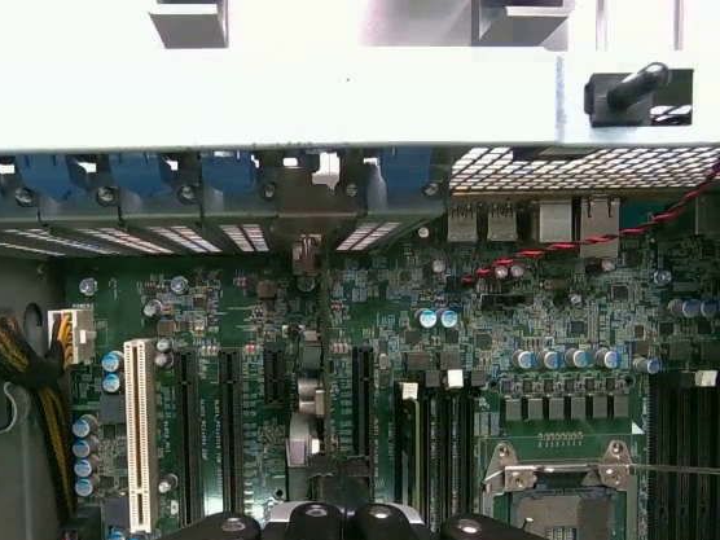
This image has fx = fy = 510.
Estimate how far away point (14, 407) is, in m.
0.186
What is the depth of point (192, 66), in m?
0.085
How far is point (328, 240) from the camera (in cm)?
18.2
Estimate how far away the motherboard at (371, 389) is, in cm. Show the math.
Physical size ≈ 27.7 cm
Edge pixels: (71, 380), (652, 398)
Apparent size = √((652 - 71)² + (398 - 380)²) = 581 px
Distance = focal length × physical size / apparent size = 510 × 27.7 / 581 = 24.3 cm
